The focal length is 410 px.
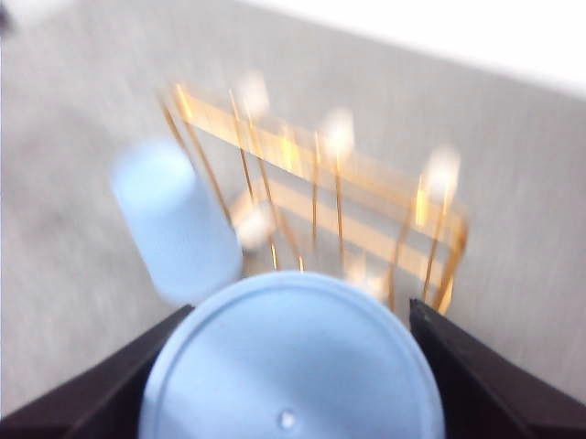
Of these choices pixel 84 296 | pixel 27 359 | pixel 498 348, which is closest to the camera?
pixel 498 348

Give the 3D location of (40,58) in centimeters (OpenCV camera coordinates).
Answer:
(-43.4, -26.6, 69.2)

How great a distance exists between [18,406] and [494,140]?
55.6cm

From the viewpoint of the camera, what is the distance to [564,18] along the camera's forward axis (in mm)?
476

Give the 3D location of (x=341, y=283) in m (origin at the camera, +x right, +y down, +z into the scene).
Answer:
(0.008, 0.013, 0.083)

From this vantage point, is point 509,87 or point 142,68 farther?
point 142,68

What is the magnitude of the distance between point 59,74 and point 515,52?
26.49 inches

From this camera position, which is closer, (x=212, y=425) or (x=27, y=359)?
(x=212, y=425)

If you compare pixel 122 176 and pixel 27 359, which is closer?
pixel 122 176

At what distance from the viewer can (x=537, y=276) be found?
1.264 ft

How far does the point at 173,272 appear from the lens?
34.1cm

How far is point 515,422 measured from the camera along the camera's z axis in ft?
0.226

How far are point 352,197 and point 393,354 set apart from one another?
1.276ft

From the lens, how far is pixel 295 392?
78 mm

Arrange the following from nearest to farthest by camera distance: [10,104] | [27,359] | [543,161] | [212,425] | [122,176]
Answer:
[212,425] < [122,176] < [27,359] < [543,161] < [10,104]

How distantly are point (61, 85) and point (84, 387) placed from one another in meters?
0.693

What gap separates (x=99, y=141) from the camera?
1.824 ft

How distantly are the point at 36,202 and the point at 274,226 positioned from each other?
0.969 ft

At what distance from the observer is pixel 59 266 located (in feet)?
1.451

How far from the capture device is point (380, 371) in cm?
7.7

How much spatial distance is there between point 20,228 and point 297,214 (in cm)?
31.9

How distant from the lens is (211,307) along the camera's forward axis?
84 millimetres

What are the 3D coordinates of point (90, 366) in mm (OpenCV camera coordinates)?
(-190, 134, 375)
